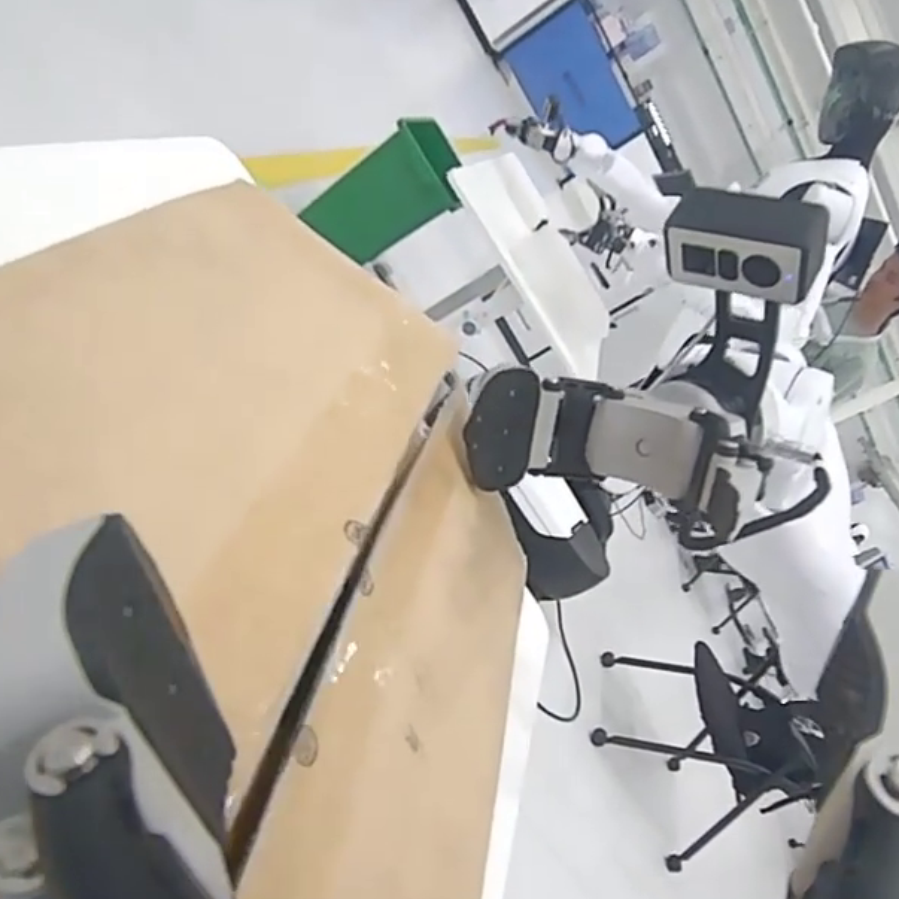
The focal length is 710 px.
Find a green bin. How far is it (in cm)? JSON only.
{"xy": [391, 191], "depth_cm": 185.2}
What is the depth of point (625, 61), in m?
5.536
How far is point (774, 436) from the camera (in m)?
0.396
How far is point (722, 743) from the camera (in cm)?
246.7
